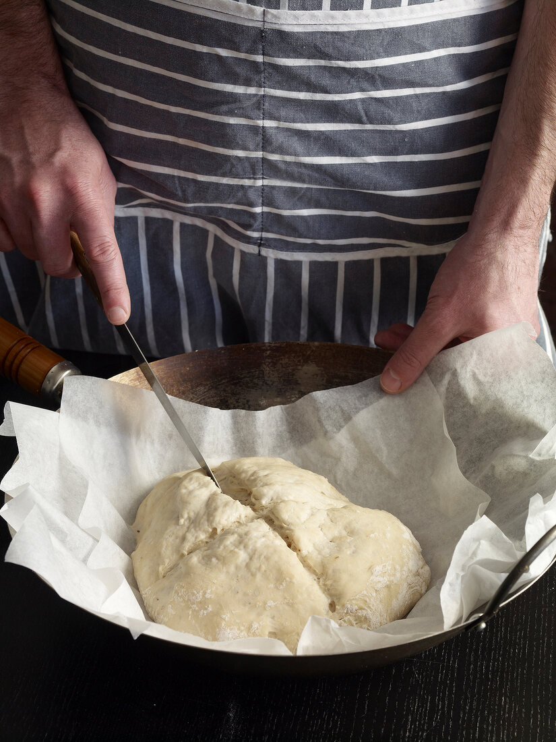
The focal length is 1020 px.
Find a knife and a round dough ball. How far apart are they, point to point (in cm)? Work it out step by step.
Knife: pixel (139, 359), depth ≈ 79.6 cm
Round dough ball: pixel (269, 555), depth ≈ 71.8 cm
Offset across the image ≈ 17.2 cm
Depth offset = 79.6 − 71.8 = 7.8 cm
Straight-line distance = √(offset across the image² + depth offset²) = √(17.2² + 7.8²) = 18.9 cm
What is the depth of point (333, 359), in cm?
88.8
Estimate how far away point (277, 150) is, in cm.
84.7
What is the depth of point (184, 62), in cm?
80.8
